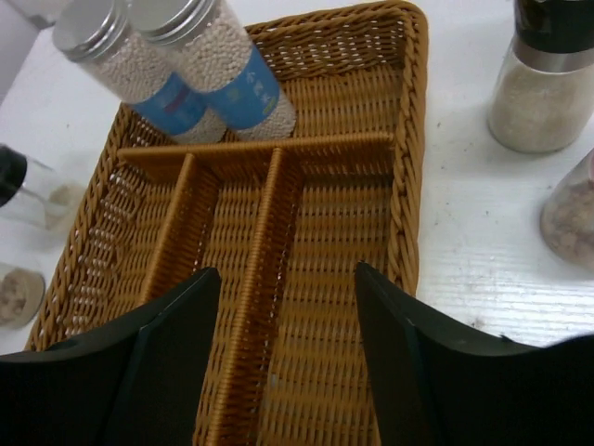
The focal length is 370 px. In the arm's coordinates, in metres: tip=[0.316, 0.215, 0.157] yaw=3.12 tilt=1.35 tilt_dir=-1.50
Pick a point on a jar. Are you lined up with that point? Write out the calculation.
Jar: pixel (199, 34)
Going straight down, the gripper lands at: (363, 328)
Offset right in the image ≈ -0.054 m
Offset up in the image ≈ 0.159 m
Image right, in the arm's axes = (cos(yaw), sin(yaw)) = (cos(3.12), sin(3.12)) = (-1.000, 0.022)
Image up, in the arm's axes = (-sin(yaw), cos(yaw)) = (-0.022, -1.000)
Move = offset right × image right + offset up × image up = -0.054 × (-1.000, 0.022) + 0.159 × (-0.022, -1.000) = (0.051, -0.160) m
Goal = tip + move = (0.316, 0.215) + (0.051, -0.160) = (0.367, 0.055) m
Length of the move = √(0.051² + (-0.160)²) = 0.168 m
Lined up (within 0.02 m)? 0.168 ≥ 0.02, so no
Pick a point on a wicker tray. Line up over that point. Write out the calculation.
Wicker tray: pixel (283, 214)
Going straight down, the gripper lands at: (363, 328)
Offset right in the image ≈ -0.047 m
Offset up in the image ≈ 0.085 m
Image right, in the arm's axes = (cos(yaw), sin(yaw)) = (cos(3.12), sin(3.12)) = (-1.000, 0.022)
Image up, in the arm's axes = (-sin(yaw), cos(yaw)) = (-0.022, -1.000)
Move = offset right × image right + offset up × image up = -0.047 × (-1.000, 0.022) + 0.085 × (-0.022, -1.000) = (0.045, -0.086) m
Goal = tip + move = (0.316, 0.215) + (0.045, -0.086) = (0.361, 0.129) m
Length of the move = √(0.045² + (-0.086)²) = 0.097 m
Lined up already (within 0.02 m)? 0.097 ≥ 0.02, so no
